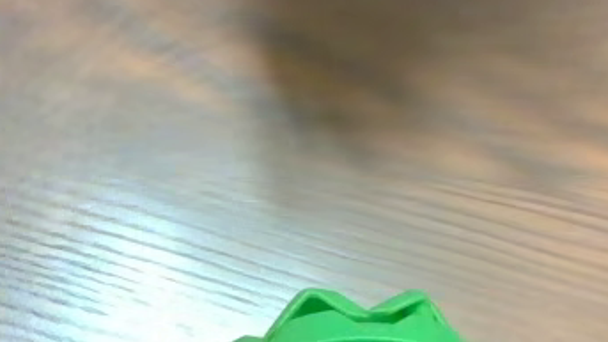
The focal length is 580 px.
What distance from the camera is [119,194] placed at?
0.561 feet

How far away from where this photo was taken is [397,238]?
177mm

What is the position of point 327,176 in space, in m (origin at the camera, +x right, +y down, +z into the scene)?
(0.007, 0.002, 0.173)

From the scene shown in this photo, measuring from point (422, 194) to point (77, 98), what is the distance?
0.339 ft

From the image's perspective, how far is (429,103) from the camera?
0.562 feet

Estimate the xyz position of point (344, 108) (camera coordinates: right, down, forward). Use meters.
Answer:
(0.012, -0.018, 0.170)

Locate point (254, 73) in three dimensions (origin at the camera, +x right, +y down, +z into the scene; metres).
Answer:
(-0.014, -0.027, 0.168)

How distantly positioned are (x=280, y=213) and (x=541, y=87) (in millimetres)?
88

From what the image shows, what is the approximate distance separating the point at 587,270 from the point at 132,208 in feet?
0.479

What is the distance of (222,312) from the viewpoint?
0.178 m

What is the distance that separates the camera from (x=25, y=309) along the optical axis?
6.89 inches

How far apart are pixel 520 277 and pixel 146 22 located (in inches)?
5.40

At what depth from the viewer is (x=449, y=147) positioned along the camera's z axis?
0.570 ft

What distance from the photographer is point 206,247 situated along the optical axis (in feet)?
0.573

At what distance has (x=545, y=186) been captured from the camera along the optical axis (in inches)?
6.97

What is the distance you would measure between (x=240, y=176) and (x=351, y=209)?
0.115 feet

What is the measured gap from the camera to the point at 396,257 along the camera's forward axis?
178 millimetres

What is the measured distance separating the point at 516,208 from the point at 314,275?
0.221ft
